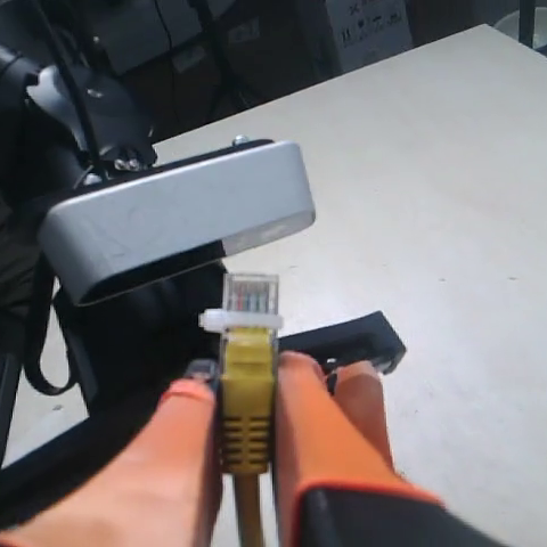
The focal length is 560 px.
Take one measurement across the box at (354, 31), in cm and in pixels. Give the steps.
Actual span ≈ 33.4 cm
Edge pixels: (307, 40), (408, 22)
Span in the image = √((408 - 307)² + (40 - 22)²) = 103 px
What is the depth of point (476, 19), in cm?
166.2
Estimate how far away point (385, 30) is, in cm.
166.0
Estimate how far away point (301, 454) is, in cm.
8.2
